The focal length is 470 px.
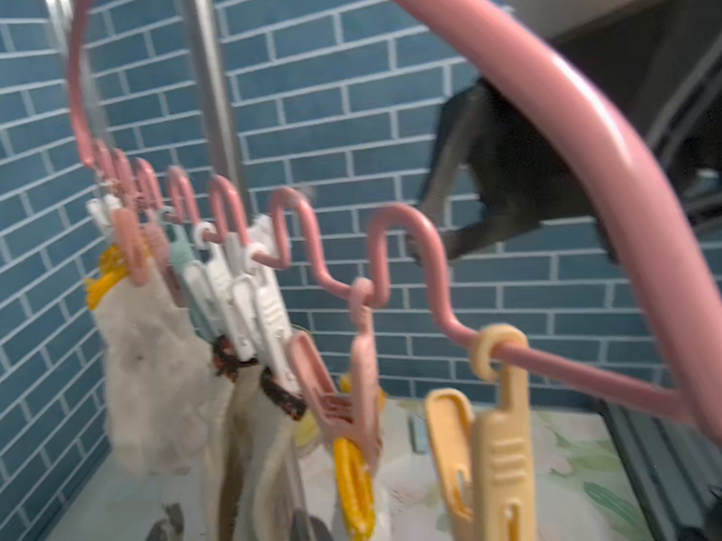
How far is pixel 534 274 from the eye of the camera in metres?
0.722

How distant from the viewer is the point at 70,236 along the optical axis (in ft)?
2.168

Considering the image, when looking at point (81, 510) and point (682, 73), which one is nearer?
point (682, 73)

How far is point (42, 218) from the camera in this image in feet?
1.970

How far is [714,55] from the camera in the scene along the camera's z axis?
0.554 ft

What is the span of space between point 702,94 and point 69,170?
75.3cm

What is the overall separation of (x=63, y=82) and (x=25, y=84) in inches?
3.25

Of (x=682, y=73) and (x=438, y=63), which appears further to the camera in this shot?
(x=438, y=63)

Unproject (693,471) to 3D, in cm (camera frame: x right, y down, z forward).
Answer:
(36.2, 21.3, 66.1)

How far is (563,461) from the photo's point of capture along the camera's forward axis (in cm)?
67.6

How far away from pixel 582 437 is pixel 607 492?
84mm

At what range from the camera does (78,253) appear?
0.678m

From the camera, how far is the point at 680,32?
0.574 feet

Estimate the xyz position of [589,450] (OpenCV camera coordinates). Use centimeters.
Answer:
(27.1, 21.0, 69.1)

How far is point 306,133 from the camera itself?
68.2 cm

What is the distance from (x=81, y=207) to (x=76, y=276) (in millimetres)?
108

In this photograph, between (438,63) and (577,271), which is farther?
(577,271)

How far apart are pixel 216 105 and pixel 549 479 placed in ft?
1.946

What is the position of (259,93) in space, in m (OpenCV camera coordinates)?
(-0.151, -0.243, 0.665)

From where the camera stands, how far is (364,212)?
71.9 centimetres

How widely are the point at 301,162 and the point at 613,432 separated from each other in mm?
534
